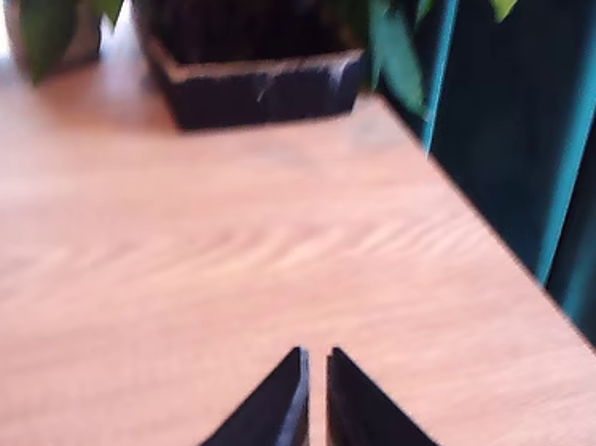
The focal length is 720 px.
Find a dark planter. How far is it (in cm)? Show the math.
Position in the image: (215, 94)
Edges: (150, 64), (351, 104)
Size in pixels = √((351 - 150)² + (104 - 64)²) = 205 px
Real size ≈ 12.8 cm
Distance = focal length × real size / size in pixels = 720 × 12.8 / 205 = 45.0 cm
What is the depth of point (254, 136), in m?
0.443
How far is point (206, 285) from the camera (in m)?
0.328
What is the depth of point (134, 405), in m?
0.271
